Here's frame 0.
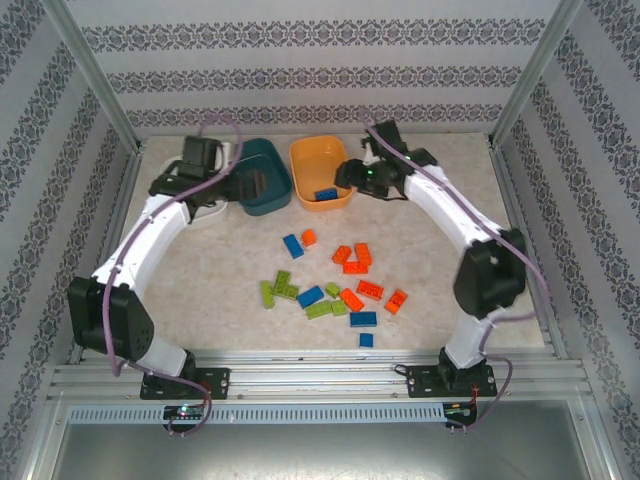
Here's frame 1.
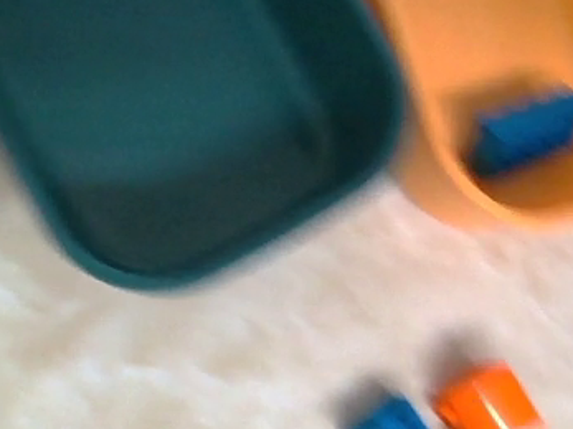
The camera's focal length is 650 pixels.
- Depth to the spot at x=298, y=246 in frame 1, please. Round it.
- around 13 inches
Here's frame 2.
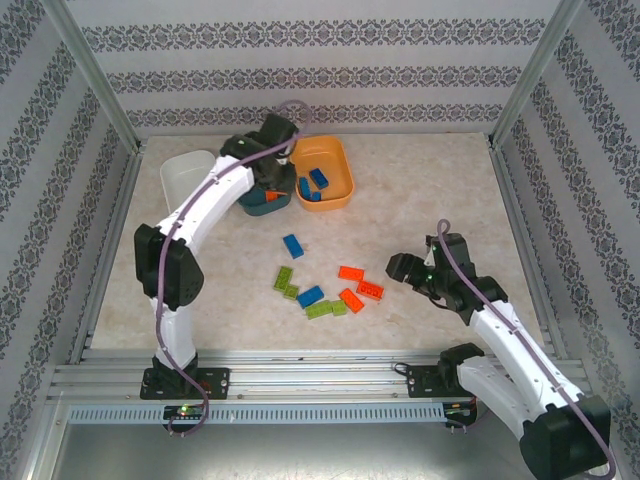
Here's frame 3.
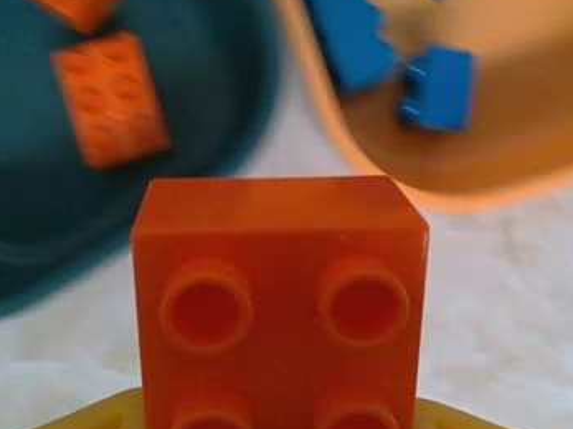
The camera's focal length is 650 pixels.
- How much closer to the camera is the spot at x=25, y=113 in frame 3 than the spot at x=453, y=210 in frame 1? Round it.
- 2 inches
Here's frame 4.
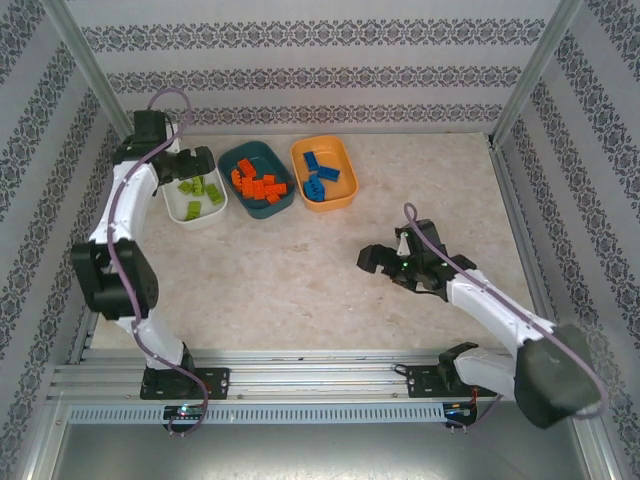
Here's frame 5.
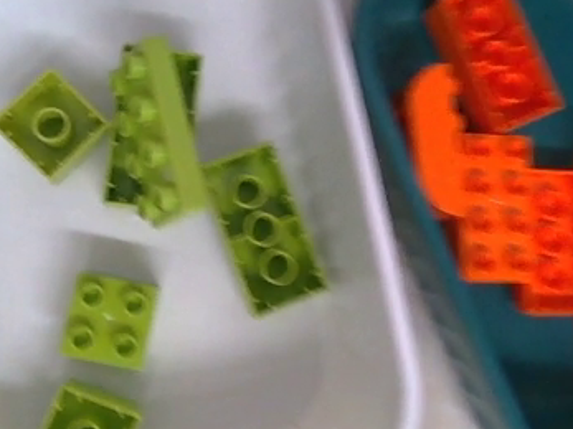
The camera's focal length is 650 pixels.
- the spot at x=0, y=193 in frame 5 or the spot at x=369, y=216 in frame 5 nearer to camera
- the spot at x=369, y=216 in frame 5
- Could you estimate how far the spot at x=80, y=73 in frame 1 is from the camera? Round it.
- around 12 inches
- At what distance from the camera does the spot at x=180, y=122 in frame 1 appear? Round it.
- around 12 inches
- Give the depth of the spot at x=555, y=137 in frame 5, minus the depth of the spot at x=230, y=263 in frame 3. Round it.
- 9 inches
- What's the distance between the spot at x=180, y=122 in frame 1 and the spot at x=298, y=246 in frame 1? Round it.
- around 3 inches
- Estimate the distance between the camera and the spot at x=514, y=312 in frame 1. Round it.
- around 14 inches
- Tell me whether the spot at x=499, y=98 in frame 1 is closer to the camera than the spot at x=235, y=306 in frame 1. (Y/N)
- N
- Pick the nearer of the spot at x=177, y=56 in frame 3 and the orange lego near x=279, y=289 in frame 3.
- the orange lego near x=279, y=289 in frame 3
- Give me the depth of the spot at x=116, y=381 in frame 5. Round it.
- around 10 inches
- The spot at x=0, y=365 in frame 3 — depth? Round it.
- around 11 inches
